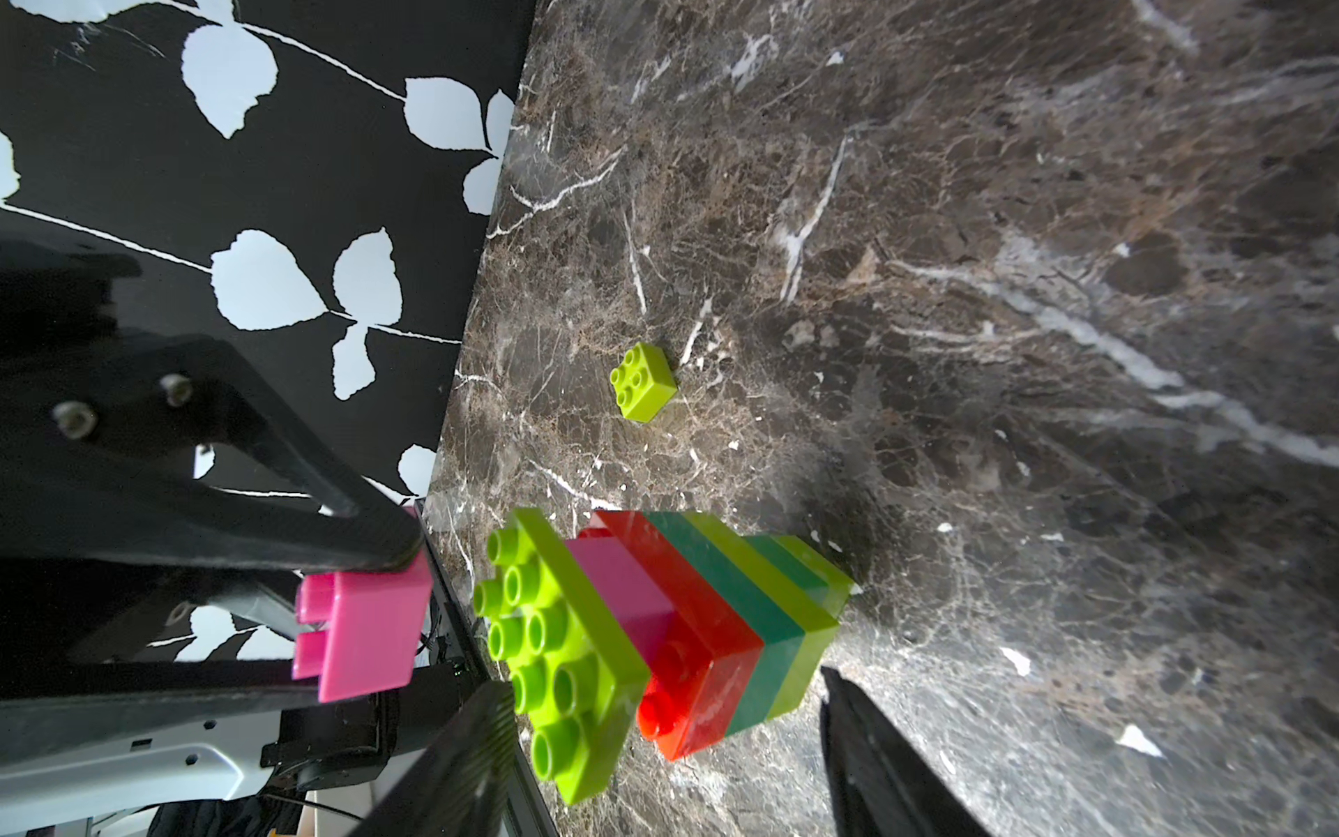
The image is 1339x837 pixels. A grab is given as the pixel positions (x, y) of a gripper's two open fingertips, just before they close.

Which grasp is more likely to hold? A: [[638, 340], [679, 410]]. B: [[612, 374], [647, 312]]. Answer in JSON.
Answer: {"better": "A", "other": "misses"}

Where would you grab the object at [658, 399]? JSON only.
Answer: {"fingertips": [[621, 419], [683, 352]]}

